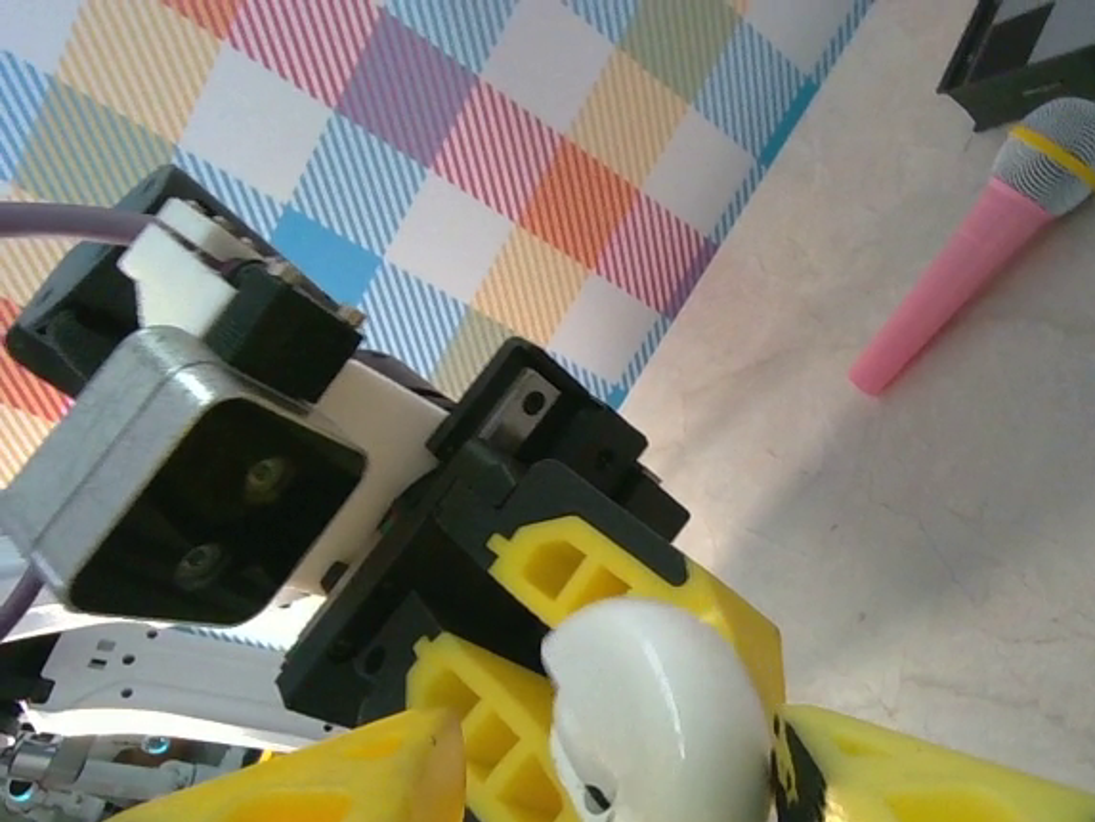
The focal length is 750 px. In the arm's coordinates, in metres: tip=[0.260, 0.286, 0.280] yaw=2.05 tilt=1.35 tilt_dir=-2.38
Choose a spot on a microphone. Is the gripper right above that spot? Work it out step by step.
Microphone: pixel (1059, 153)
Spot straight below the gripper: (628, 749)
Offset right in the image: about 0.085 m
Offset up in the image: about 0.318 m
Image right, in the arm's axes = (cos(yaw), sin(yaw)) = (cos(2.05), sin(2.05)) = (-0.461, 0.887)
Image up, in the arm's axes = (-sin(yaw), cos(yaw)) = (-0.887, -0.461)
Move = offset right * image right + offset up * image up = 0.085 * (-0.461, 0.887) + 0.318 * (-0.887, -0.461) = (-0.321, -0.071) m
Target = tip + move = (0.260, 0.286) + (-0.321, -0.071) = (-0.061, 0.215) m
Distance to move = sqrt((-0.321)^2 + (-0.071)^2) = 0.329 m
Lined up (within 0.02 m)? 0.329 >= 0.02, so no
